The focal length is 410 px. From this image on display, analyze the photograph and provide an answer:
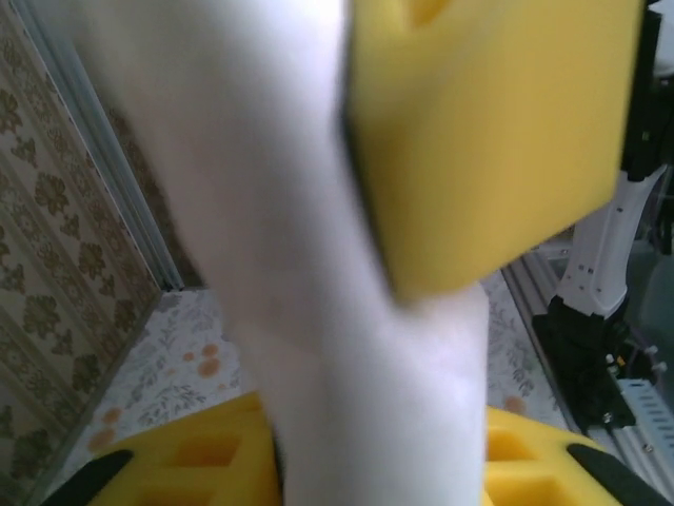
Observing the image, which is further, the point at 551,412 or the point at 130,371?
the point at 130,371

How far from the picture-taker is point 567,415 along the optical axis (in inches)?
21.28

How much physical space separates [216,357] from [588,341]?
0.576 metres

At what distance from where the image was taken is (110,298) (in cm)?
77.3

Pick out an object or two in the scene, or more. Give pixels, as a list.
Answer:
- white bag [348,316]

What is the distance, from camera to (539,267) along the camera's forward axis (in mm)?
784

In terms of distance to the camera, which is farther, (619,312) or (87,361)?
(87,361)

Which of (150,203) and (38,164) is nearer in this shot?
(38,164)

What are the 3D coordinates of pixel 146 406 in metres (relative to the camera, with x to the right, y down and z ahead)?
(-0.309, 0.244, 0.650)

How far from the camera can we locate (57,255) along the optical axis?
66.0cm

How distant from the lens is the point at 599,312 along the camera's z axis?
19.78 inches

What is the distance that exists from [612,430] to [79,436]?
0.755m

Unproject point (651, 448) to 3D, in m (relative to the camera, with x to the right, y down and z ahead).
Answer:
(0.377, 0.236, 0.494)

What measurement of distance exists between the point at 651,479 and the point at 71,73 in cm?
100.9

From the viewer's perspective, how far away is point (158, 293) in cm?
91.8

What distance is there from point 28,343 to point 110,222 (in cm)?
27.3

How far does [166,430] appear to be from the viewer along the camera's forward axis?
70mm

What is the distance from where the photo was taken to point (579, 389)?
1.814 ft
